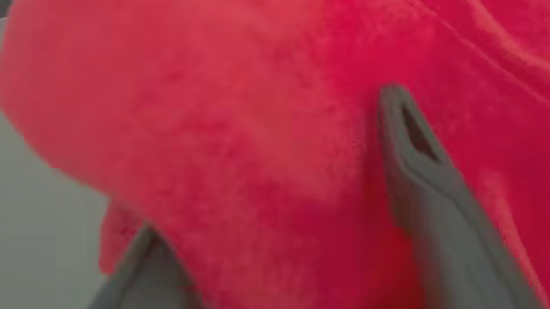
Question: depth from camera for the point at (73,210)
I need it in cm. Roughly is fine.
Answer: Approx. 58 cm.

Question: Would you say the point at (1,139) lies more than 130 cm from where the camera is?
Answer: No.

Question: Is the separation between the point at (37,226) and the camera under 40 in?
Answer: Yes.

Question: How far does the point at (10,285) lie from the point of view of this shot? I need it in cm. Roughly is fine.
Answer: Approx. 54 cm.

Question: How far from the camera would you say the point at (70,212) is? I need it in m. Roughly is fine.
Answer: Approx. 0.58 m.

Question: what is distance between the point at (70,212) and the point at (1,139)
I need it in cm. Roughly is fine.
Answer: Approx. 15 cm.

